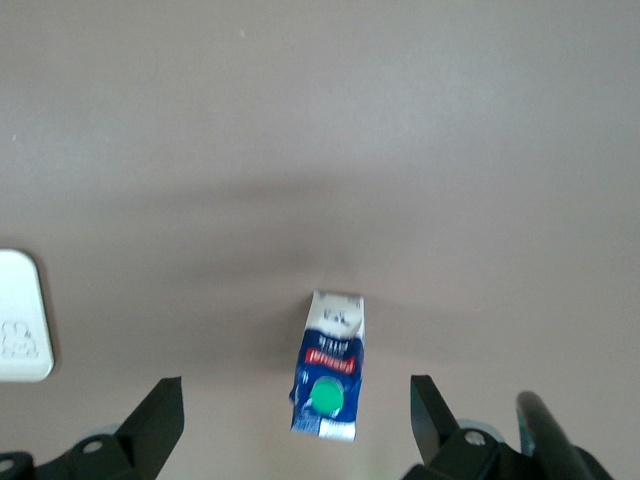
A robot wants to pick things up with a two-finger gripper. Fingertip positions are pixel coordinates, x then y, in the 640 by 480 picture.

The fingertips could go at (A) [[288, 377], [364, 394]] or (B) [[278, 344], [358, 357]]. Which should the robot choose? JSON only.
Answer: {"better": "A", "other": "slips"}

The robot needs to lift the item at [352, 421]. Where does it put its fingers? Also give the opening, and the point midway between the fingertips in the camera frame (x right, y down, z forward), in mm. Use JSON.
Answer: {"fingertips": [[286, 378], [366, 396]], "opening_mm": 90, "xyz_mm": [5, 160, 424]}

